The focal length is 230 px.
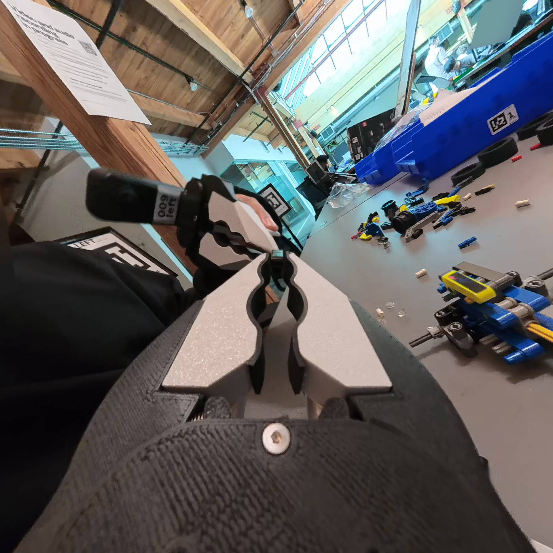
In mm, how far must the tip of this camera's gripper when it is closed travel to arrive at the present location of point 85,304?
288

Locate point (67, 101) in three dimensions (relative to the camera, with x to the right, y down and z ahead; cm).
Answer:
(-73.2, -61.1, 81.1)

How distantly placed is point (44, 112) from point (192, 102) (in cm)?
242.7

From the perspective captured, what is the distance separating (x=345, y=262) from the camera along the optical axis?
1.380ft

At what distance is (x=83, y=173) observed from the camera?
2.919 metres

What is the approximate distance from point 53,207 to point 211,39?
3.161m

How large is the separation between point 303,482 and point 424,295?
0.733 ft

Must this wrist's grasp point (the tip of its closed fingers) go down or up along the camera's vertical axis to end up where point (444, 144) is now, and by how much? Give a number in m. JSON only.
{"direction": "up", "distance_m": 0.244}

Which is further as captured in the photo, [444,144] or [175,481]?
[444,144]

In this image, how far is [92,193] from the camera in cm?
19.3

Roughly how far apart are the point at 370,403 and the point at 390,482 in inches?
0.69

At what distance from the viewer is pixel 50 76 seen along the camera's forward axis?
2.570 ft

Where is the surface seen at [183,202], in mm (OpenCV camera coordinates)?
(-102, -81, 255)

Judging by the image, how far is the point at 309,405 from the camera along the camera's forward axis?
7.67 inches

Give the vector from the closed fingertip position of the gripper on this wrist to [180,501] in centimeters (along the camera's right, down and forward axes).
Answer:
(-1.7, 5.4, -11.1)

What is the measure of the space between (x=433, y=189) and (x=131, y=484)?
0.552m

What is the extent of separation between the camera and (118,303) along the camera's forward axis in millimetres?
337

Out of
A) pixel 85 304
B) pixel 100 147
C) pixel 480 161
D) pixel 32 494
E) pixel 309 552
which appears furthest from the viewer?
pixel 100 147

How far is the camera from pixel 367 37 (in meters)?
4.835

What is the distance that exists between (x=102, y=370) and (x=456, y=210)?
0.487 metres

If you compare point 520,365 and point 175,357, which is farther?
point 520,365

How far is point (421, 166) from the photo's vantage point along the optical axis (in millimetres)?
482

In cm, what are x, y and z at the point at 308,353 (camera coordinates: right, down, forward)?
(1.0, 2.4, 7.2)

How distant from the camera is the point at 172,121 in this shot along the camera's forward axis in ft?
14.678

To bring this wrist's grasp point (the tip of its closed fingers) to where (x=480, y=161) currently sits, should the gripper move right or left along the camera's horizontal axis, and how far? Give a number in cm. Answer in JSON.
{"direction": "right", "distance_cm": 32.9}

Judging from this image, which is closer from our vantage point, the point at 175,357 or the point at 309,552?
the point at 309,552

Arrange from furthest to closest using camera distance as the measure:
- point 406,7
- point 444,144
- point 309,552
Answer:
point 406,7
point 444,144
point 309,552
